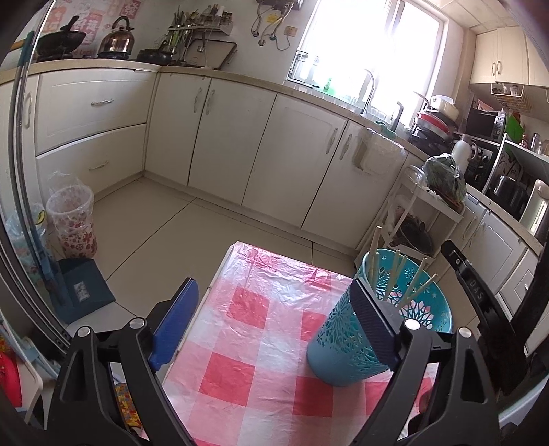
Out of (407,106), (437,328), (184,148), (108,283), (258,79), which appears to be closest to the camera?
(437,328)

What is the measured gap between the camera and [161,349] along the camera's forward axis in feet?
0.211

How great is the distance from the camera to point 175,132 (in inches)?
42.19

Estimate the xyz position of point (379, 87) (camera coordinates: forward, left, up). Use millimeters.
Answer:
(1236, -823, 1045)

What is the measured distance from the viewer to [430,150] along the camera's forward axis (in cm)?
110.2

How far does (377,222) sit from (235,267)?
0.972m

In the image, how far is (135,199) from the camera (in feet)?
3.463

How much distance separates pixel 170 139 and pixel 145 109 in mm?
268

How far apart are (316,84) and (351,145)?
753 mm

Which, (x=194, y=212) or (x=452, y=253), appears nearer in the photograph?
(x=452, y=253)

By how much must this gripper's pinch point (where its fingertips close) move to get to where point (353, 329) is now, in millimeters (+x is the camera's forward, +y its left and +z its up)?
(41, -77, -66)

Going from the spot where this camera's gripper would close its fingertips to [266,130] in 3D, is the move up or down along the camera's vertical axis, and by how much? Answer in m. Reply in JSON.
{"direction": "up", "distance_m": 0.505}

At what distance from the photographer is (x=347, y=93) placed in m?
1.304

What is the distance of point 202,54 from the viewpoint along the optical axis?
1127mm

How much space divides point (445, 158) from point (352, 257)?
82.4cm

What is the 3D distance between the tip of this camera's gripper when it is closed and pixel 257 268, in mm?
228

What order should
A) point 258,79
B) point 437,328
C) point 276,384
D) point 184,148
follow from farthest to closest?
1. point 184,148
2. point 258,79
3. point 276,384
4. point 437,328

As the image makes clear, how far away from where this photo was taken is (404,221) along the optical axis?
3.277 ft

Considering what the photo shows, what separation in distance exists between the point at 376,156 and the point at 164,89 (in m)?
1.211

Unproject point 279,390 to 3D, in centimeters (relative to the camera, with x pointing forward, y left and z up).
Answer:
(19.2, -0.8, -19.9)

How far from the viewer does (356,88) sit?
1.272 meters

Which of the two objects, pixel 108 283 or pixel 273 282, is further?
pixel 108 283

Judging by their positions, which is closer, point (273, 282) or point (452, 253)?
point (452, 253)

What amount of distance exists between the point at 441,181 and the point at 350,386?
0.909 m

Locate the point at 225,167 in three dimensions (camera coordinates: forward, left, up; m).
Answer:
(1.137, 0.265, 0.311)

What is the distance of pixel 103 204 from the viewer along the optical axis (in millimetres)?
911

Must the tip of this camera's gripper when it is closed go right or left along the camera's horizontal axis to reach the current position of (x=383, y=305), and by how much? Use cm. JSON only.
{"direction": "right", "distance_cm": 5.2}
